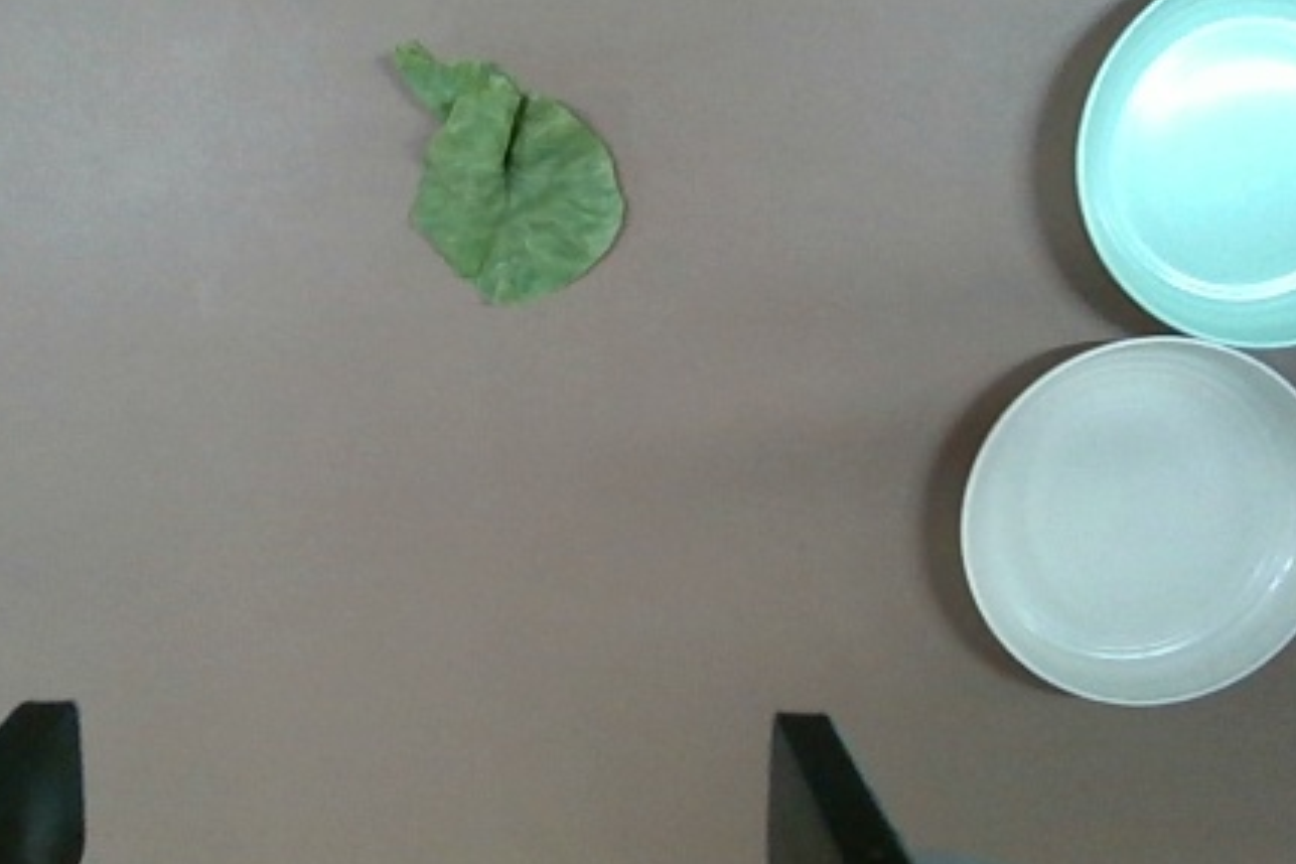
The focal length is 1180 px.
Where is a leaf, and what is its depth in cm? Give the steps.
Location: (524, 206)
Edges: (504, 76), (528, 299)
Span in the image = √((528 - 504)² + (299 - 76)²) = 224 px
Actual span ≈ 11.5 cm
Depth = focal length × actual span / span in the image = 1180 × 11.5 / 224 = 60.6 cm
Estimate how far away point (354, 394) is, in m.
0.630
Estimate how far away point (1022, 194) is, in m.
0.610
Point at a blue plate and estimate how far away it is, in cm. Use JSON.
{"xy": [1267, 140], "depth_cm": 59.8}
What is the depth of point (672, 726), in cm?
64.8
